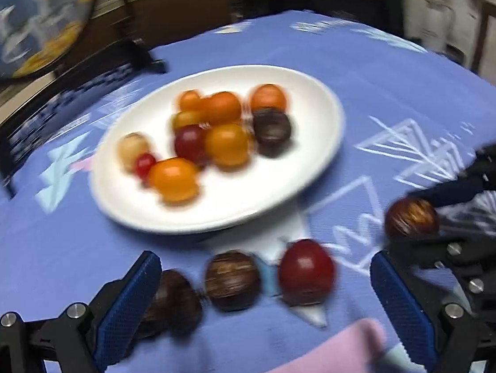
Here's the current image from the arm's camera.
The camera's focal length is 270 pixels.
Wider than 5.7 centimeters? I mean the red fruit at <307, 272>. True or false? false
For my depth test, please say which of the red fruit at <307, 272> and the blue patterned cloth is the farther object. the blue patterned cloth
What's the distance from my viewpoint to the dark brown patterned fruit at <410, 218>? 15.0 centimeters
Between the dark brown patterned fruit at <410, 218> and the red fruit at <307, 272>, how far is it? 7.2 centimeters
